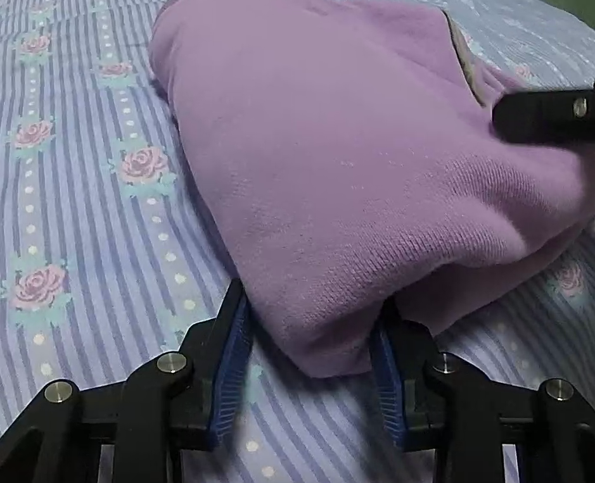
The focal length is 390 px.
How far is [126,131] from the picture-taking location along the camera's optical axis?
0.154 m

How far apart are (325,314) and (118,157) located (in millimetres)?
111

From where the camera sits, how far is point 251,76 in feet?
0.373

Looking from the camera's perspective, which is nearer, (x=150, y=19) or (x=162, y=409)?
(x=162, y=409)

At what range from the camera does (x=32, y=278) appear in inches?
4.29

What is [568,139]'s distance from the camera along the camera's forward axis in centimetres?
10.1

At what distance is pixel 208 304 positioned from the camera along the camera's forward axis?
0.119 m

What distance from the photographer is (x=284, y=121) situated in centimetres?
10.2

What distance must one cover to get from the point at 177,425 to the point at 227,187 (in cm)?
6.5

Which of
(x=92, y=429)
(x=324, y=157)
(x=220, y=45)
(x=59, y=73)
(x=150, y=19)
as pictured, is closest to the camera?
(x=92, y=429)

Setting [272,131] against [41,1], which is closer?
[272,131]

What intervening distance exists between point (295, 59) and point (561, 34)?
1.494 ft

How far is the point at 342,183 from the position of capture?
3.57 inches

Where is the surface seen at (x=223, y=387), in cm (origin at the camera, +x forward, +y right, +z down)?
(7.7, -1.5, 3.1)

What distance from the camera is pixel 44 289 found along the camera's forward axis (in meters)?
0.108

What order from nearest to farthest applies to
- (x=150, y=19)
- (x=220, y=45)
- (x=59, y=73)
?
(x=220, y=45) → (x=59, y=73) → (x=150, y=19)

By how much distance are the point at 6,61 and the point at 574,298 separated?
1.109 ft

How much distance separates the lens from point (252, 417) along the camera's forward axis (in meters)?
0.103

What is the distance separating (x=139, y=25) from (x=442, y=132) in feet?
0.717

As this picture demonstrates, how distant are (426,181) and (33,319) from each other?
121mm

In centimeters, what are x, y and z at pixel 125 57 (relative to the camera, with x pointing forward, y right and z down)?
(18.7, -9.9, -10.1)

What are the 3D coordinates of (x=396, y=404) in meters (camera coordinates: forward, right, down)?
(0.071, 0.019, 0.032)

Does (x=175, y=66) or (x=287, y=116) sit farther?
(x=175, y=66)
